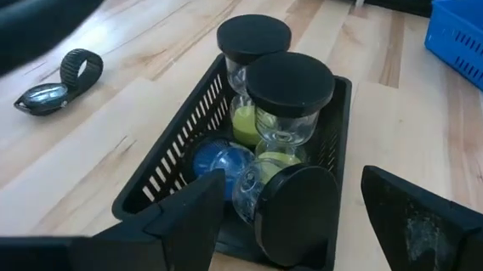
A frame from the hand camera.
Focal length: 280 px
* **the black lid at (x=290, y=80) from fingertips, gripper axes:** 0.1 cm to the left / 3.1 cm up / 4.3 cm forward
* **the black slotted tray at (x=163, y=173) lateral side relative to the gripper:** left
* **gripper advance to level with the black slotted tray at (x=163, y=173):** 5.4 cm
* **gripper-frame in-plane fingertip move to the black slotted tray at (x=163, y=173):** 7.8 cm to the left / 2.8 cm down
